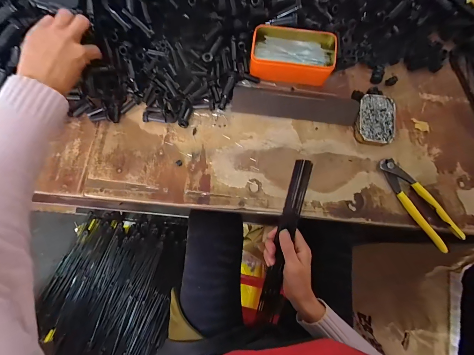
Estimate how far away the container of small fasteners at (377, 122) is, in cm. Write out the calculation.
Edge pixels: (376, 94), (376, 144)
True span parallel to the image plane ≈ 8.9 cm
Apparent span = 144 − 94 = 50 px
Focal length ≈ 240 px
Distance from the camera = focal length × true span / apparent span = 240 × 8.9 / 50 = 42.7 cm
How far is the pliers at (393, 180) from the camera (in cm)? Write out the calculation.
Edge pixels: (379, 167), (448, 248)
True span parallel to the image plane ≈ 17.5 cm
Apparent span = √((448 − 379)² + (248 − 167)²) = 106 px
Distance from the camera = focal length × true span / apparent span = 240 × 17.5 / 106 = 39.6 cm
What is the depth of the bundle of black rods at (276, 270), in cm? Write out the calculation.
Edge pixels: (303, 159), (264, 320)
True span parallel to the image plane ≈ 29.4 cm
Apparent span = √((303 − 264)² + (320 − 159)²) = 166 px
Distance from the camera = focal length × true span / apparent span = 240 × 29.4 / 166 = 42.5 cm
